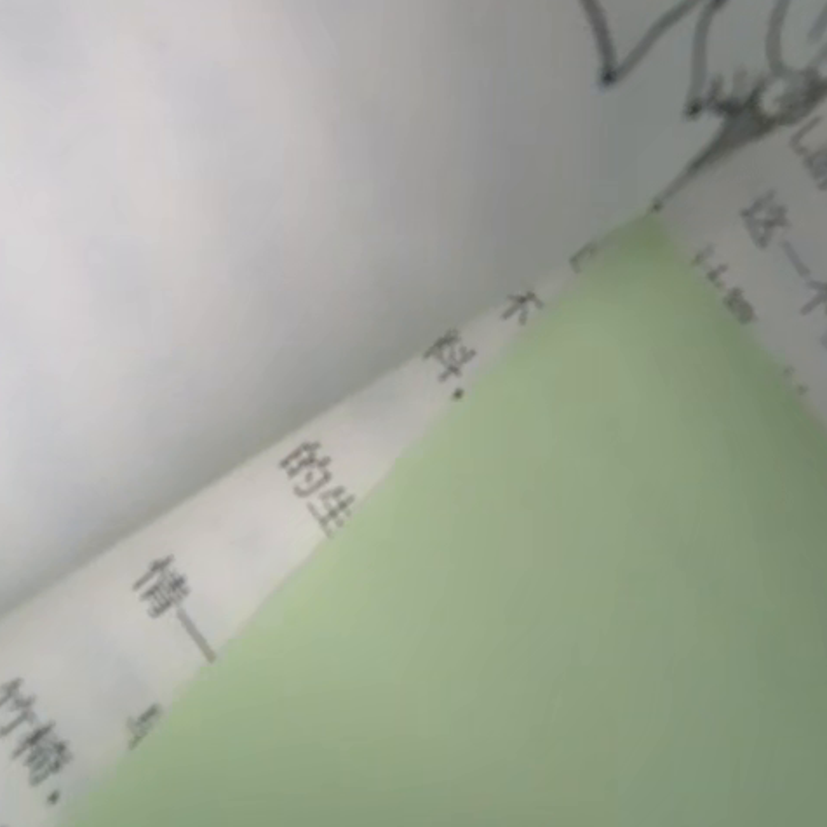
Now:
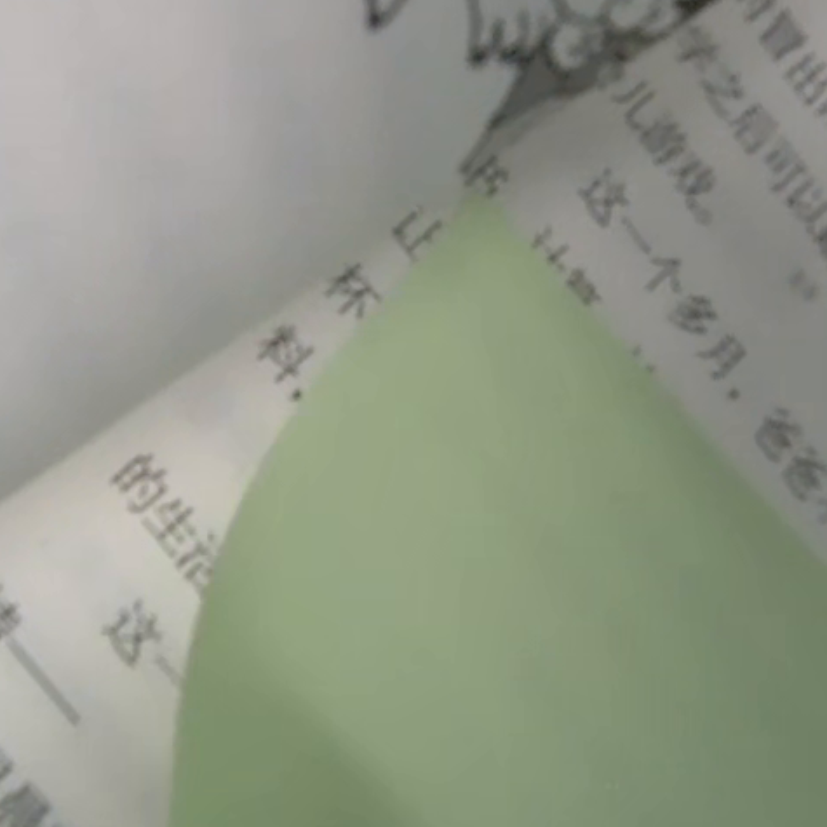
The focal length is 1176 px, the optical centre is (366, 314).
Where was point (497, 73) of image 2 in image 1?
[707, 123]
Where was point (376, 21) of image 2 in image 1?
[609, 77]
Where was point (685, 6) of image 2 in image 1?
out of view
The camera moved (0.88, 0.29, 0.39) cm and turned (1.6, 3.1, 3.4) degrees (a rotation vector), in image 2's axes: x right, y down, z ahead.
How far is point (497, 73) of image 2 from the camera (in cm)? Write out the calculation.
Same point in image 1: (707, 123)
Lens distortion: small, but non-square pixels can throw off triangulation
Depth ~ 7.8 cm
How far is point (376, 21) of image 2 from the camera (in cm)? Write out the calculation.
Same point in image 1: (609, 77)
Lens distortion: small, but non-square pixels can throw off triangulation
Depth ~ 7.1 cm
